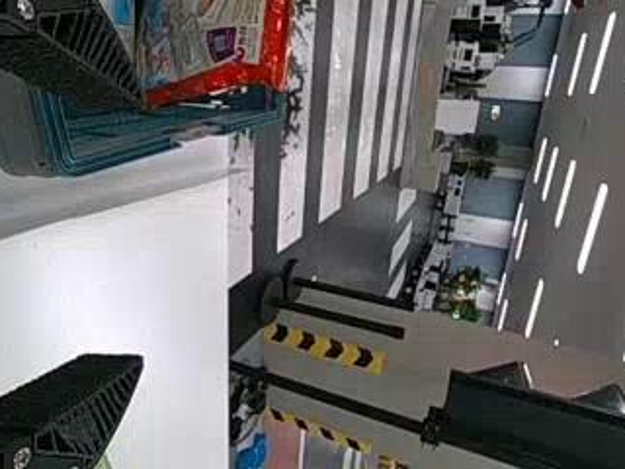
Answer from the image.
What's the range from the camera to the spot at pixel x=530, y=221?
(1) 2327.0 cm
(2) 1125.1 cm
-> 2
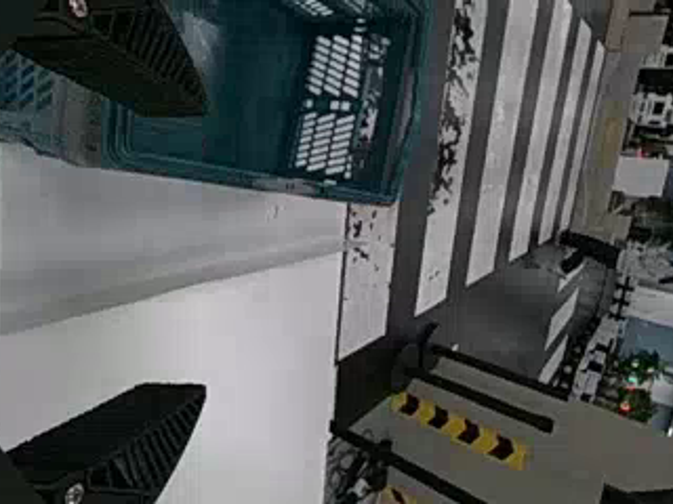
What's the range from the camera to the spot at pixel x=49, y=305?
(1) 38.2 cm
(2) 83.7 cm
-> 1
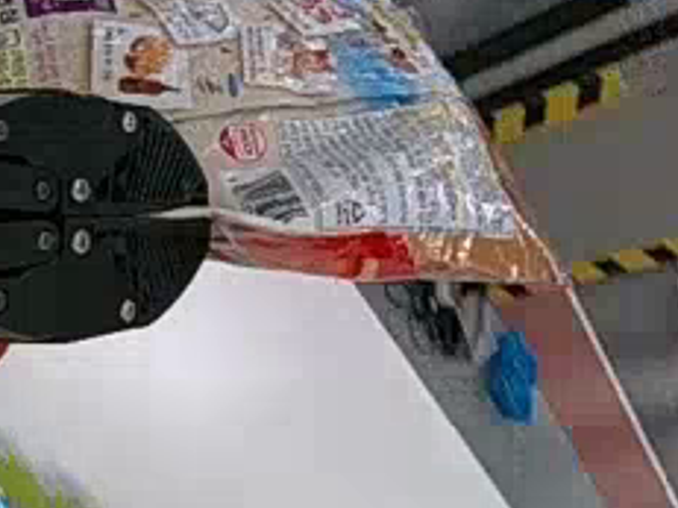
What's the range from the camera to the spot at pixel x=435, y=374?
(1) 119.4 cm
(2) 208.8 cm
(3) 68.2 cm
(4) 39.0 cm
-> 2
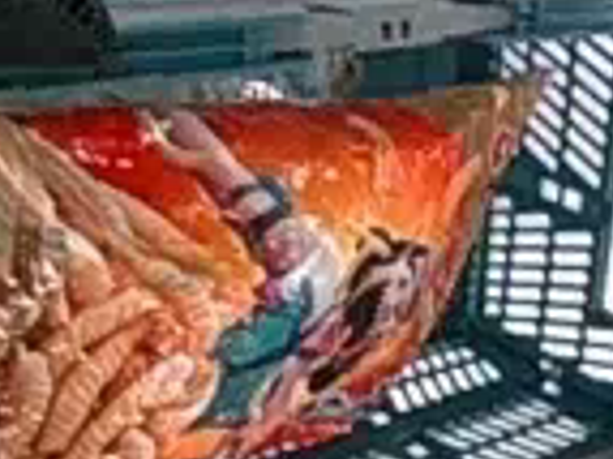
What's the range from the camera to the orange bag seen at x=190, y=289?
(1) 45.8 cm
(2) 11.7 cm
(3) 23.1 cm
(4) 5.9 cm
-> 3
